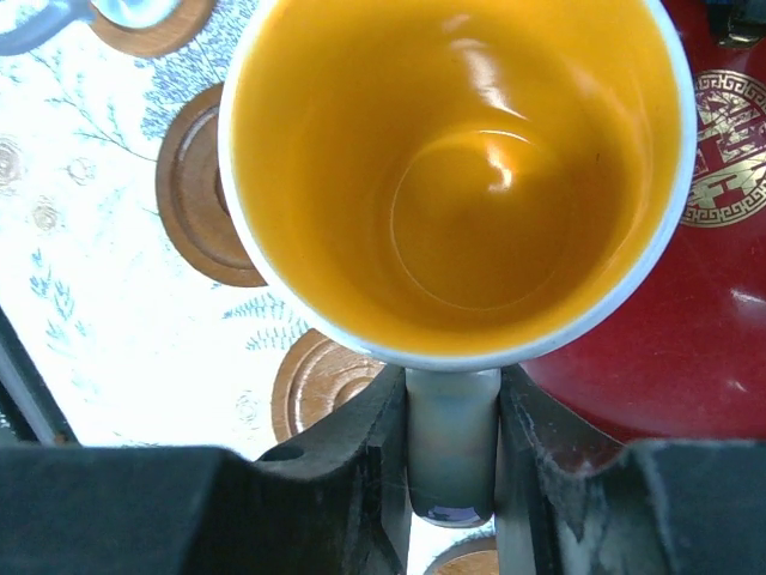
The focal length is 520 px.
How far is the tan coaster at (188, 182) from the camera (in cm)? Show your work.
Actual span: about 9.4 cm
Edge pixels: (181, 110), (219, 280)
Span in the image = sqrt((219 - 181)^2 + (280 - 110)^2) = 174 px
Distance from the camera = focal length * actual span / span in the image = 520 * 9.4 / 174 = 28.1 cm
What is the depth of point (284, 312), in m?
0.29
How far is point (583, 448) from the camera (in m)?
0.07
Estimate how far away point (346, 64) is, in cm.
11.8
